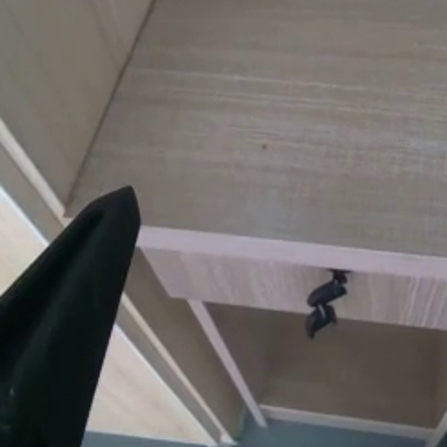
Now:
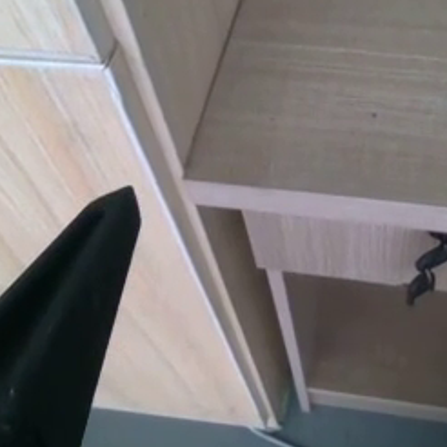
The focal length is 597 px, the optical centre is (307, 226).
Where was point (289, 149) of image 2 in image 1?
[175, 183]
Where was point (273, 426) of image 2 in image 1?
[228, 442]
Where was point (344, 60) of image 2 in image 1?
[240, 88]
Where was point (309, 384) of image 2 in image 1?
[262, 401]
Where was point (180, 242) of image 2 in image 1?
hidden
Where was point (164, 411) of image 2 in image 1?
[116, 430]
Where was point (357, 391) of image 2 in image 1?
[309, 408]
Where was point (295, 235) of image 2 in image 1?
[195, 267]
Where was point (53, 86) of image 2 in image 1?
out of view
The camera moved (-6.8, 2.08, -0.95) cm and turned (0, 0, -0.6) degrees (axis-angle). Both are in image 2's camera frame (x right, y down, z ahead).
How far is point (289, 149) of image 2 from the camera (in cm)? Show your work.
Same point in image 1: (175, 183)
Lens distortion: small
Without the rotation = (175, 183) rotated by (0, 0, 0.6) degrees = (175, 182)
Disparity in x = 175 - 289 = -114 px
Pixels from centre = 175 - 307 = -132 px
Depth = (focal length · move right - pixels from centre · move ahead) / disparity = (597 · (-6.8) - (-132) · (-0.95)) / (-114) = (-4059.6 - 125.4) / (-114) = -4185 / (-114) = 36.7 cm
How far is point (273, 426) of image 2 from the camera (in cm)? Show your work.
Same point in image 1: (228, 442)
Lens distortion: small
Without the rotation = (228, 442) rotated by (0, 0, 0.6) degrees = (226, 441)
Disparity in x = 226 - 273 = -47 px
Pixels from centre = 226 - 307 = -81 px
Depth = (focal length · move right - pixels from centre · move ahead) / disparity = (597 · (-6.8) - (-81) · (-0.95)) / (-47) = (-4059.6 - 76.95) / (-47) = -4136.55 / (-47) = 88.0 cm
